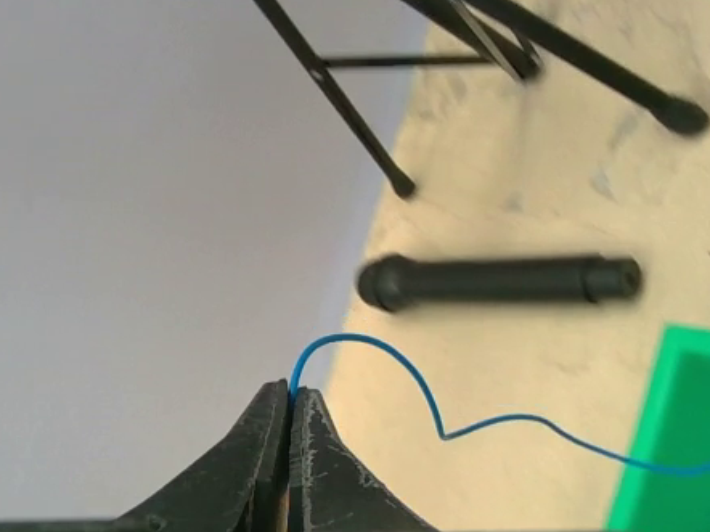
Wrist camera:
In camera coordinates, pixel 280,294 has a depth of 60.6 cm.
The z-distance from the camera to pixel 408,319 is 52.4 cm.
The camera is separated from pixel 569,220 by 42.0 cm.
